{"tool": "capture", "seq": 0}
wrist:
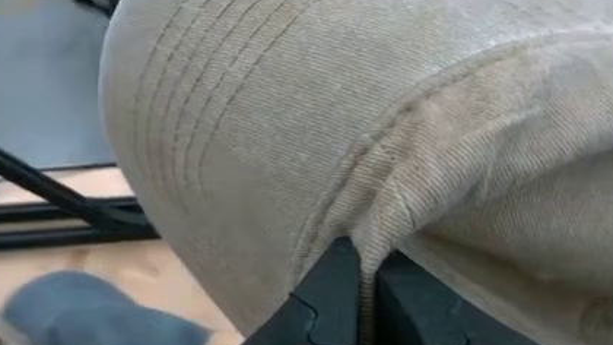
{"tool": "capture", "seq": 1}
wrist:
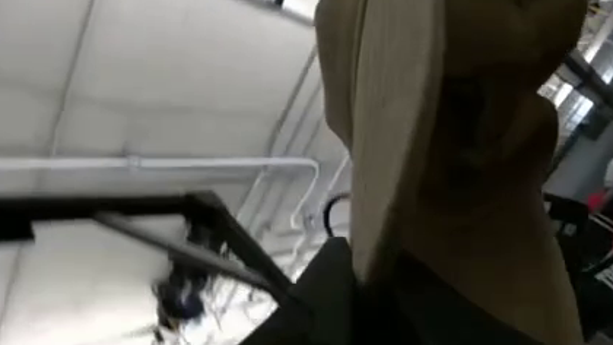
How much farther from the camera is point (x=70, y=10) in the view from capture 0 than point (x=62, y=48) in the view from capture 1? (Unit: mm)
1826 mm

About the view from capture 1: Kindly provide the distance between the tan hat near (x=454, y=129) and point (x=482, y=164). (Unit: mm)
13 mm

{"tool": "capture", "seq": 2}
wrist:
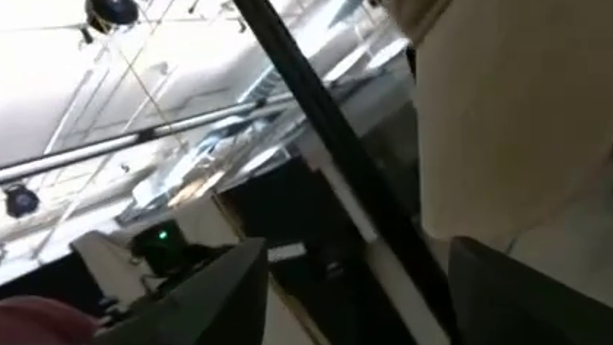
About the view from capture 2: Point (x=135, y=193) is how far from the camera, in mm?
4915 mm

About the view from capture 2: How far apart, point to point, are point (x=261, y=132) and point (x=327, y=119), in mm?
4391 mm

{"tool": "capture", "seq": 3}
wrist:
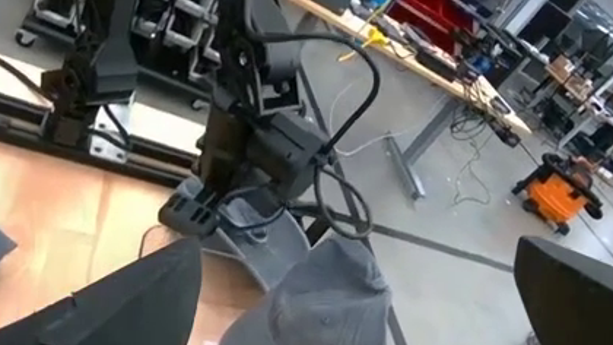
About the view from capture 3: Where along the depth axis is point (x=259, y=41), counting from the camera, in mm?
431 mm

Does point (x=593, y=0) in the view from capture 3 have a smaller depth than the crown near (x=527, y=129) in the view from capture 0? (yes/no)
no

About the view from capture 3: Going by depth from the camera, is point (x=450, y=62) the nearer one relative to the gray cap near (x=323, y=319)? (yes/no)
no

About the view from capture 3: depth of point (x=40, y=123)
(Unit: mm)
652 mm

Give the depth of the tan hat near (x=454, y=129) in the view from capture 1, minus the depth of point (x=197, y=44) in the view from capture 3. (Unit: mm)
-2145 mm

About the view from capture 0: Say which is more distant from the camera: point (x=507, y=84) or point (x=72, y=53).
point (x=72, y=53)

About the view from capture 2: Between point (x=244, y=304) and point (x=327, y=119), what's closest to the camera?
point (x=244, y=304)

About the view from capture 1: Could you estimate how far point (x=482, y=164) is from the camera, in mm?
134 mm

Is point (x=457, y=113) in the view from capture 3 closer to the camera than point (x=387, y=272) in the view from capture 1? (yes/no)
no

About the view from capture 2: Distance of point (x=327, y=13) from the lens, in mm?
4458 mm

